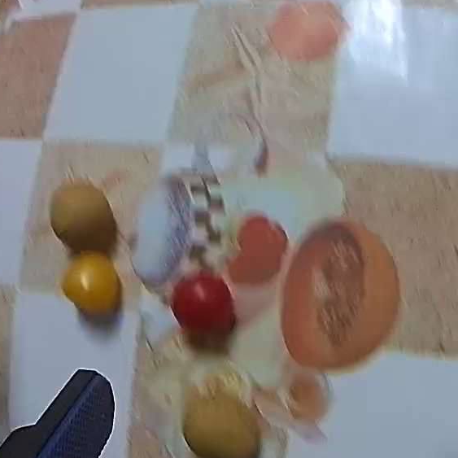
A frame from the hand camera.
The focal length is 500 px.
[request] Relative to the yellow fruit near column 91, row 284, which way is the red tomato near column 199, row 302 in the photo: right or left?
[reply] right
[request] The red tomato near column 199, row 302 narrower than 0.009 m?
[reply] no
